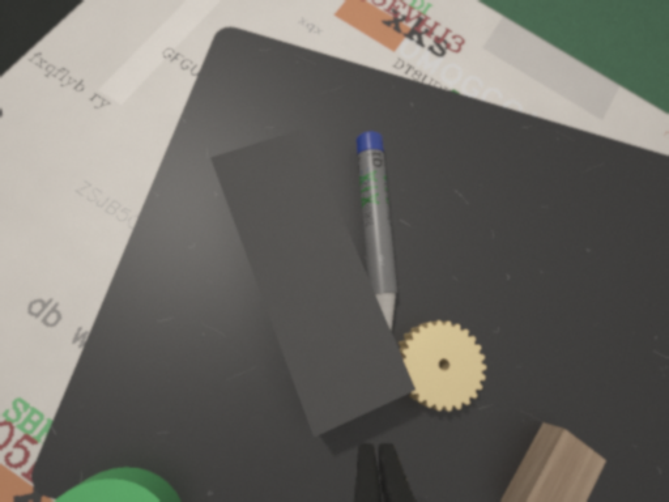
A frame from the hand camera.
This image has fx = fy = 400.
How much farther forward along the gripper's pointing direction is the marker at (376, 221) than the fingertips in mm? Roughly 121 millimeters.
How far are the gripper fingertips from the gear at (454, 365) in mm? Roughly 109 millimeters.
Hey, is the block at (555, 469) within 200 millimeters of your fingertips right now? Yes.
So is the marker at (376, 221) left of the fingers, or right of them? Right.
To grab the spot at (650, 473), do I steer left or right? Right.
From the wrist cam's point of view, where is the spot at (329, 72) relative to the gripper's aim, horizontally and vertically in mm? Left: 17 millimeters, up: 162 millimeters.
